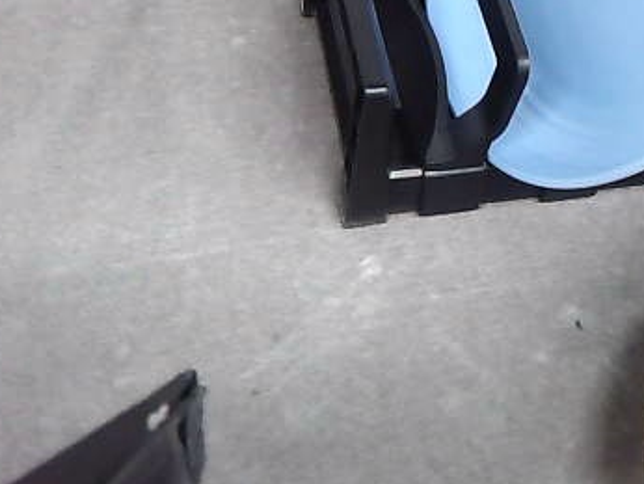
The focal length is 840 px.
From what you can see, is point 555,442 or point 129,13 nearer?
point 555,442

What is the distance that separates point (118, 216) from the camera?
32.1 cm

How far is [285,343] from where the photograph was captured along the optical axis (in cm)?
30.0

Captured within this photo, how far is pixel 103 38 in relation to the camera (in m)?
0.361

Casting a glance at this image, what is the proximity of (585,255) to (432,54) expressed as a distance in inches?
3.96

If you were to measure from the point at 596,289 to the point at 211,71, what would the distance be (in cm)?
17.9

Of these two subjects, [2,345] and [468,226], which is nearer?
[2,345]

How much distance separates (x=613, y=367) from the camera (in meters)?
0.300

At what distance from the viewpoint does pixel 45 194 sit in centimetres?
32.4

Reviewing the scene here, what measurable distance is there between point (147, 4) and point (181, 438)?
290 millimetres

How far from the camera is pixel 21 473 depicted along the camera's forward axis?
0.905ft

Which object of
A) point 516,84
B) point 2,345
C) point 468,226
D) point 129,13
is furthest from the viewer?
point 129,13

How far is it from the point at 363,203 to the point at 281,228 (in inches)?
1.27

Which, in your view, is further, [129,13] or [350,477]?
[129,13]

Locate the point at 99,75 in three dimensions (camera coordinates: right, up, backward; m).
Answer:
(-0.088, 0.067, -0.352)

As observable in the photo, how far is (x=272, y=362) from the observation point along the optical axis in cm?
29.6

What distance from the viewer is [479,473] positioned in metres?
0.280

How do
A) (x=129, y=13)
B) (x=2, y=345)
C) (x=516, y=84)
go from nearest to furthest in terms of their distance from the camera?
(x=516, y=84), (x=2, y=345), (x=129, y=13)

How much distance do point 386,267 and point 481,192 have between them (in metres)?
0.047

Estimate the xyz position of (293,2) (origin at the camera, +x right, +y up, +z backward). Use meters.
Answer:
(-0.013, 0.107, -0.378)

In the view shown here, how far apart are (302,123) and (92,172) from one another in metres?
0.081

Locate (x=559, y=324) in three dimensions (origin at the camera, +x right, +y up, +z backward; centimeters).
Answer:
(8.8, -3.1, -30.7)

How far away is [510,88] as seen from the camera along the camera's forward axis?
27.9cm
